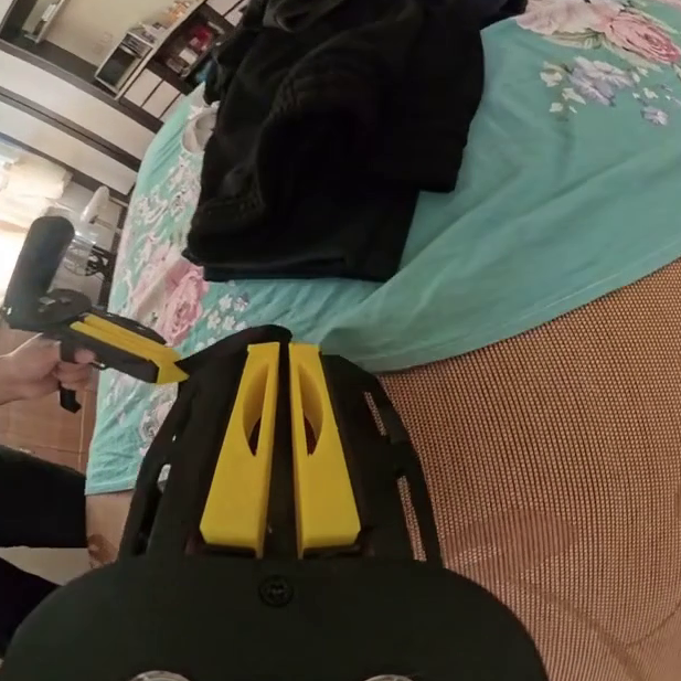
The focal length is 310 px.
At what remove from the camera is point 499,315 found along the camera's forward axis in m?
0.165

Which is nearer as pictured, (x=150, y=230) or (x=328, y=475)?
(x=328, y=475)

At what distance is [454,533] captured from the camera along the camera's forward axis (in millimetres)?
143

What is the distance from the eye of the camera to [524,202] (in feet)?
0.546

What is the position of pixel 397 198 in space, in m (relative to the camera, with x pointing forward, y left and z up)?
(0.209, -0.044, 0.100)

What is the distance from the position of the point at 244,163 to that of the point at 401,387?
0.878 ft

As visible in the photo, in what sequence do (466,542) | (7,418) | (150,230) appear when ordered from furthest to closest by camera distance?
1. (7,418)
2. (150,230)
3. (466,542)

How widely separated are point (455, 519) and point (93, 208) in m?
2.895

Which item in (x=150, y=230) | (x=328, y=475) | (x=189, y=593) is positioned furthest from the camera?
(x=150, y=230)

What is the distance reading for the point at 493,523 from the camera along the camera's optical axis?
136 mm

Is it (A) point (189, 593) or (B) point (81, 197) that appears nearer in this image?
(A) point (189, 593)

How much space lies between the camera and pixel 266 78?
0.922ft

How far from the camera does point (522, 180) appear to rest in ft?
0.565

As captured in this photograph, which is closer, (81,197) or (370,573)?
(370,573)

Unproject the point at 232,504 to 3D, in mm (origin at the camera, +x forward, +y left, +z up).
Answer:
(59, 23, -36)

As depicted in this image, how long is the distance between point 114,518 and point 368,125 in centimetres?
47.7

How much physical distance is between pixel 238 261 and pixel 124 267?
43.4 centimetres

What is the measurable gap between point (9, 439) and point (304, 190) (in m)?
1.848

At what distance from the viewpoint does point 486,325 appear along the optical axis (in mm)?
168

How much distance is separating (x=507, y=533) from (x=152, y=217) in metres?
0.670

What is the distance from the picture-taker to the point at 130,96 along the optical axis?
1840 mm

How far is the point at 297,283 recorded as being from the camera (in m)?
0.251

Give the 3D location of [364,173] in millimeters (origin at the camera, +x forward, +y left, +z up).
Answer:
(199, -21, 114)
